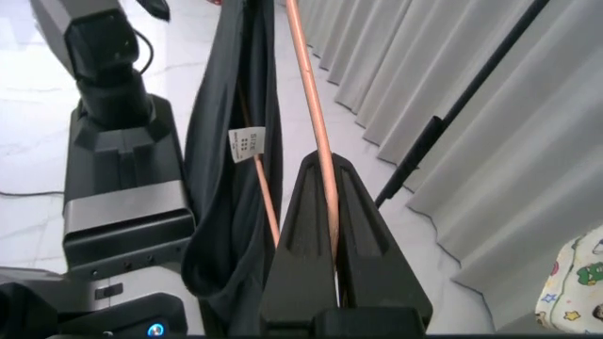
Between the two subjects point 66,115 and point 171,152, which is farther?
point 66,115

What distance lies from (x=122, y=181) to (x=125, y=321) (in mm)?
182

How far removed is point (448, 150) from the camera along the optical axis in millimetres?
1445

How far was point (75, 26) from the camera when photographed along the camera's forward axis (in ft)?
1.12

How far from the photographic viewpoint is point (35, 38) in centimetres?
167.7

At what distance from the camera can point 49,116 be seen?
51.19 inches

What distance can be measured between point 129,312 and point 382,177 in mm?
1542

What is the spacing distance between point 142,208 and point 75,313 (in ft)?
0.43

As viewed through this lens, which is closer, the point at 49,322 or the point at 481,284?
the point at 49,322

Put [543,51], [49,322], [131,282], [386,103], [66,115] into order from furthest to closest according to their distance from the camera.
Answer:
[386,103] > [66,115] > [543,51] > [131,282] > [49,322]

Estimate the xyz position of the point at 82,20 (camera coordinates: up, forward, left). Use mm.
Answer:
(168, 340, 247)

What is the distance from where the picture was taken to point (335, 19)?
89.05 inches

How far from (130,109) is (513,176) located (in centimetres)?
131.4

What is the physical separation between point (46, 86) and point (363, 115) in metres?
1.71

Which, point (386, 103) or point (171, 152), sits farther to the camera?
point (386, 103)

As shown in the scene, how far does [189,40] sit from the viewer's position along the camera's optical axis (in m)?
2.12

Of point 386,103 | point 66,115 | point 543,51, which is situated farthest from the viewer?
point 386,103

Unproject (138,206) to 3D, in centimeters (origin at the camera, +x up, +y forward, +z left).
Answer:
(-5.0, 38.9, 20.9)

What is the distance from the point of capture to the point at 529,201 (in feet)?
3.74

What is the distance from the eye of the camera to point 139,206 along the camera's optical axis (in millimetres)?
390

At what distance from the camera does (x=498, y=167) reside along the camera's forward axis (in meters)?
1.24

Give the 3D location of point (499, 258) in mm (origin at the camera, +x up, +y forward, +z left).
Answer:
(-365, 1203, -805)

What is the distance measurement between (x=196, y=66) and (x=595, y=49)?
6.167ft
